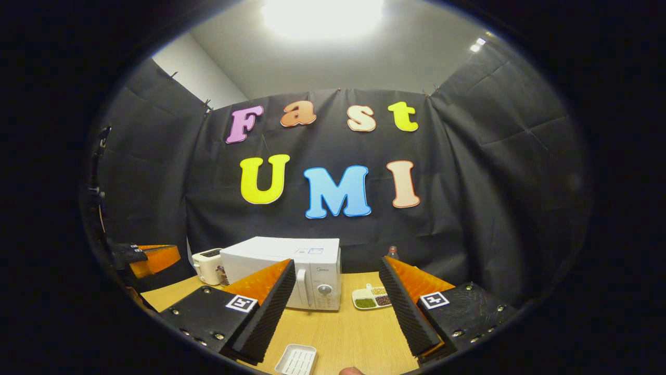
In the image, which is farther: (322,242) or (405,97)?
(405,97)

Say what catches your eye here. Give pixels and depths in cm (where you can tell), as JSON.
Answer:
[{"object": "ribbed white tray", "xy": [297, 360]}, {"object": "boxy white microwave", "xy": [316, 279], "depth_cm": 42.0}, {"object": "divided food dish", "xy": [371, 299], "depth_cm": 47.5}]

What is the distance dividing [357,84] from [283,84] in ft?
3.524

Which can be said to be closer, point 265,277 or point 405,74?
point 265,277

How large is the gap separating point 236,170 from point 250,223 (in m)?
0.377

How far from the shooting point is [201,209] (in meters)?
0.833

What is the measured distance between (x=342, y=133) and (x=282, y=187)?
0.494 meters

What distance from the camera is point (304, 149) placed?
912 mm

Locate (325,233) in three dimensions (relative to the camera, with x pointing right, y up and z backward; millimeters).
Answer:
(-49, -251, -837)

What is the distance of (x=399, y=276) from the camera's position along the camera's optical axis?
10.3cm

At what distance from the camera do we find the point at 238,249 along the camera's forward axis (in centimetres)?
47.5

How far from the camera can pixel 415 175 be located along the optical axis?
2.857 feet

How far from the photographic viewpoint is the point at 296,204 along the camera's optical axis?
86.3cm

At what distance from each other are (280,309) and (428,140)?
1124 mm

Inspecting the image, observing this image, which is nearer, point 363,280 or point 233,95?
point 363,280

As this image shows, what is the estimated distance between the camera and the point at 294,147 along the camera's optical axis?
3.000ft

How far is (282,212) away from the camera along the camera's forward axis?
855mm

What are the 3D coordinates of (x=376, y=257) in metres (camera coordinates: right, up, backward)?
(0.221, -0.400, -0.800)
